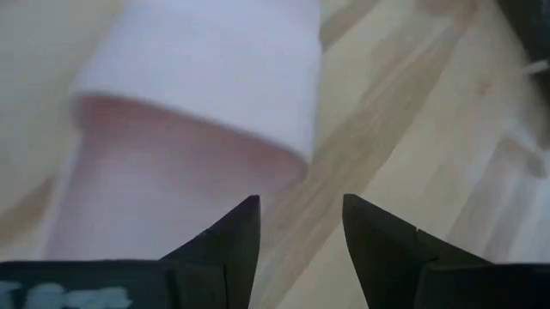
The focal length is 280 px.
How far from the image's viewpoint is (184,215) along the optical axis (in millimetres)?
155

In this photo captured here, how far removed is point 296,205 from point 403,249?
4.76 inches

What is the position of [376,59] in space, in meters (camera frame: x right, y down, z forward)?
(0.084, -0.080, 0.232)

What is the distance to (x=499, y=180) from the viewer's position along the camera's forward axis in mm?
279

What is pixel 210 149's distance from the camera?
0.528ft

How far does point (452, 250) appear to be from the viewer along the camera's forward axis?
63 mm

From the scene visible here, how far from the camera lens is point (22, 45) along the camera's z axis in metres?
0.134

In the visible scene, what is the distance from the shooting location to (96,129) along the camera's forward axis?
142 mm

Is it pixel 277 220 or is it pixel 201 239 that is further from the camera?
pixel 277 220

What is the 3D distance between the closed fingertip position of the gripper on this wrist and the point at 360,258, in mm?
30

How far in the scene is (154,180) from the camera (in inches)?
5.94

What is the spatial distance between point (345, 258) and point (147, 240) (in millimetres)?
128

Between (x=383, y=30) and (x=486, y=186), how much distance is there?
0.181m

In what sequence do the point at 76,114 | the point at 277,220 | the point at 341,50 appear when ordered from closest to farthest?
the point at 76,114
the point at 277,220
the point at 341,50

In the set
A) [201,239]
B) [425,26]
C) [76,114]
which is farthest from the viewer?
[425,26]

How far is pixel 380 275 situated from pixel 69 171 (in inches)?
5.70

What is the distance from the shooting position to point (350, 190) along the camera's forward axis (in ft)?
0.666

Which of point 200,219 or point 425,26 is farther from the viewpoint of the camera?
point 425,26

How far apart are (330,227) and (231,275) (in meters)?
0.141

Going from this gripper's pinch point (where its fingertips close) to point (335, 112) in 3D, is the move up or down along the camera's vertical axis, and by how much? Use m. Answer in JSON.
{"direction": "up", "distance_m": 0.051}

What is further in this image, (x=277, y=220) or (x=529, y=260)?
(x=529, y=260)

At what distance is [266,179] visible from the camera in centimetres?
17.7

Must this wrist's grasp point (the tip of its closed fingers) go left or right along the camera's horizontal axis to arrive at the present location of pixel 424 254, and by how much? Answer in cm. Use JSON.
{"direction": "right", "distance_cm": 2.2}

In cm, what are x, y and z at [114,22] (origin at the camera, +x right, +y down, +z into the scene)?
(-8.8, -7.3, 15.2)

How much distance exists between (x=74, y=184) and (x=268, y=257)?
0.367 feet

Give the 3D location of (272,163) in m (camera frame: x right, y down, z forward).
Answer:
(-0.002, 0.005, 0.175)

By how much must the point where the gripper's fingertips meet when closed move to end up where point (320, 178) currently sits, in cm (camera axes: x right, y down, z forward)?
(2.0, -0.2, 8.5)
